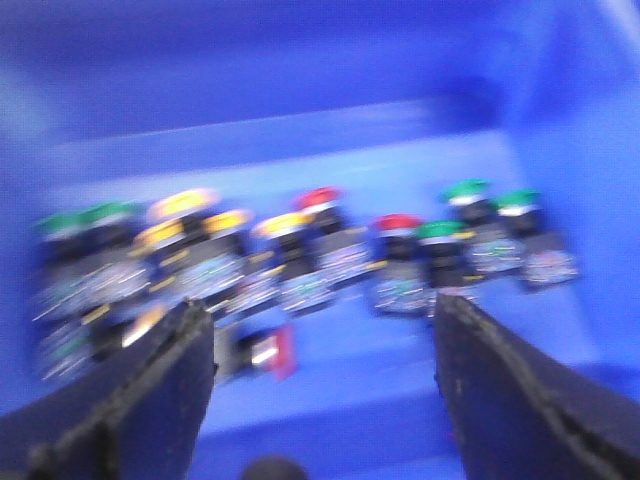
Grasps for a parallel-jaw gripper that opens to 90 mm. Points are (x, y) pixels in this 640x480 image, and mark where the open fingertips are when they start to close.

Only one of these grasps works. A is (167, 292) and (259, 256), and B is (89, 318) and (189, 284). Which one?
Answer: A

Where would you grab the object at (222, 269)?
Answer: [[162, 270], [237, 233]]

